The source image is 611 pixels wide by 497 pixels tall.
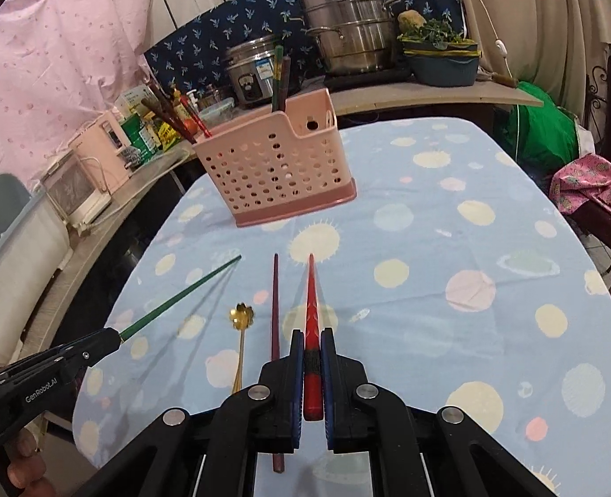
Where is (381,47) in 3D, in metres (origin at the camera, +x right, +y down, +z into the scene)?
(0.227, -0.628, 0.661)

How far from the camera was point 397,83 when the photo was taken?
71.0 centimetres

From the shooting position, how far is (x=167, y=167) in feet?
2.213

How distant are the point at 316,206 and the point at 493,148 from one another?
1.092 feet

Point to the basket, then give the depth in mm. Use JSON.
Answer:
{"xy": [276, 177], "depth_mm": 351}

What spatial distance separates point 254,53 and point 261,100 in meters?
0.183

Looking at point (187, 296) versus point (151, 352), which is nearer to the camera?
point (151, 352)

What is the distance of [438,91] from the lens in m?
0.587

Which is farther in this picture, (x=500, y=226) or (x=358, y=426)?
(x=500, y=226)

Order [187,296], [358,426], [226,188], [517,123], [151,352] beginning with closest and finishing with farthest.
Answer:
[358,426]
[151,352]
[187,296]
[226,188]
[517,123]

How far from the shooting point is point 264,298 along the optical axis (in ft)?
0.956

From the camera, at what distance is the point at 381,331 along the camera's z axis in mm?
219

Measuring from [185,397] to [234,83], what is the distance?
3.251 ft

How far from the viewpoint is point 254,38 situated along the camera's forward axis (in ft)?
3.052

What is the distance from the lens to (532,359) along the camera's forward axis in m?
0.148

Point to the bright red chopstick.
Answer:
(312, 310)

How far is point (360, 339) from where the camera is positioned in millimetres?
220

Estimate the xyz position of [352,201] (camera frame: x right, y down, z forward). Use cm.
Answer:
(6.2, -6.3, 35.8)

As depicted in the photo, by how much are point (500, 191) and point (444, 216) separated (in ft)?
0.340
